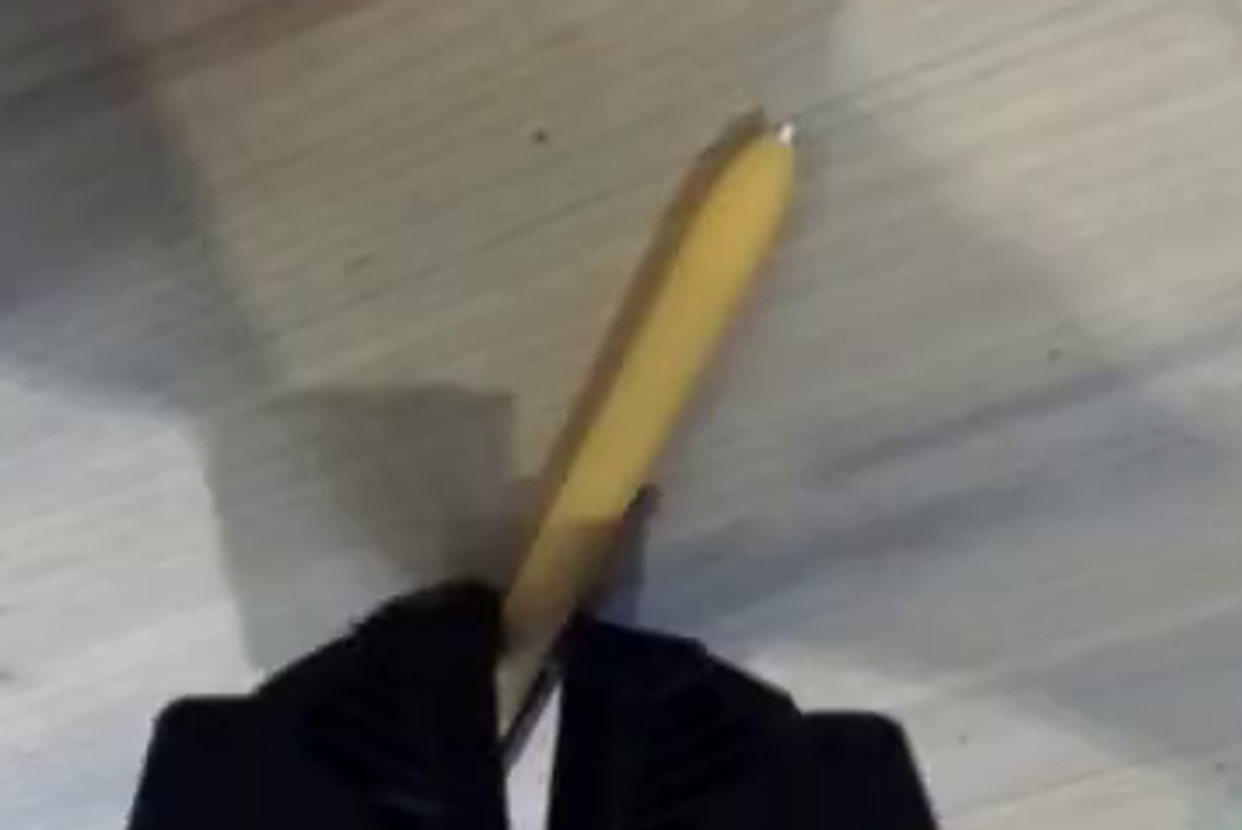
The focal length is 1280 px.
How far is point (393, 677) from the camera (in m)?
0.172
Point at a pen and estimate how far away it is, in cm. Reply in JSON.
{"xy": [645, 365], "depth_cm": 17.3}
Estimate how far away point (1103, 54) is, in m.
0.159
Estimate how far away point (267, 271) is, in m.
0.167
